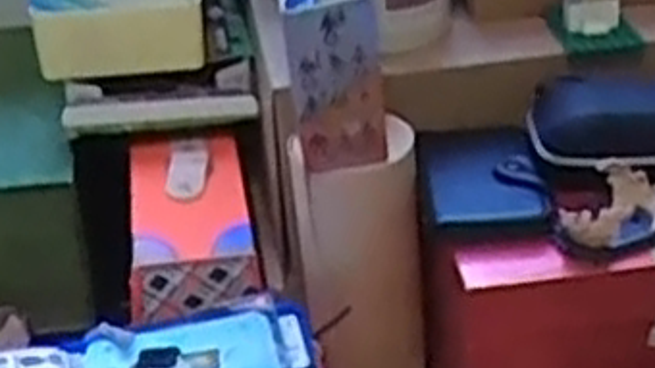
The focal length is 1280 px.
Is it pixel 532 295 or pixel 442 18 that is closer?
pixel 532 295

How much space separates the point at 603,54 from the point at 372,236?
0.603 feet

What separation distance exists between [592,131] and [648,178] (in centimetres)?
4.2

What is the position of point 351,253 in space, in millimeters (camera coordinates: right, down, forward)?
(15, 42, 774)

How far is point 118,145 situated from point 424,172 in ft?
0.837

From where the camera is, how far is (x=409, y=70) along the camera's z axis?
812 mm

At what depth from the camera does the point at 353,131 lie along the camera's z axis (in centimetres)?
73.4

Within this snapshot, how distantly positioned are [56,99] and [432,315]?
348 mm

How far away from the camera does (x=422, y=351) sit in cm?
81.9

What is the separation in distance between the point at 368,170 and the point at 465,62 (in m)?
0.119

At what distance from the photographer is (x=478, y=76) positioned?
80.9 centimetres

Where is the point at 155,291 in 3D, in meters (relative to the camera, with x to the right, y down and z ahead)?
(-0.111, 0.069, 0.817)

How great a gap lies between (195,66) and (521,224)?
305 millimetres

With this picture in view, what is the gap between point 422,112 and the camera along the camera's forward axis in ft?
2.768

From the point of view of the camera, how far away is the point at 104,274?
0.921 metres

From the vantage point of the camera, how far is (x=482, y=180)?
0.774 m

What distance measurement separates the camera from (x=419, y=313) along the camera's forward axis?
0.800 meters

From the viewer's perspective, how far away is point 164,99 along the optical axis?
0.923 meters

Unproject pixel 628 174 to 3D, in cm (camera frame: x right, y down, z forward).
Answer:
(17.4, -0.5, 74.4)
